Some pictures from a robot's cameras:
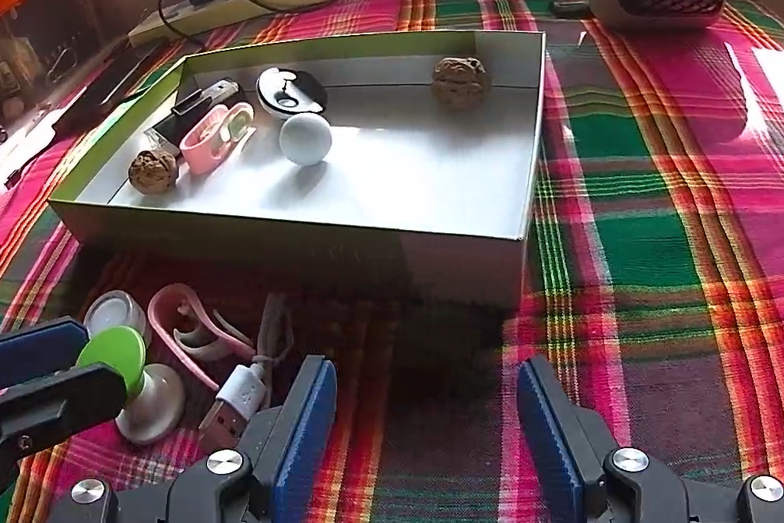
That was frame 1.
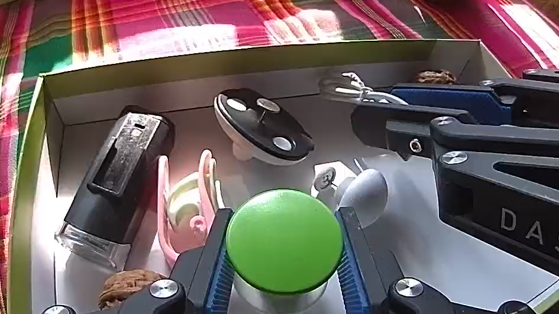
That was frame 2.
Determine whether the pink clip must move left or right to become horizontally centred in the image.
right

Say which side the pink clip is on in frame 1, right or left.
left

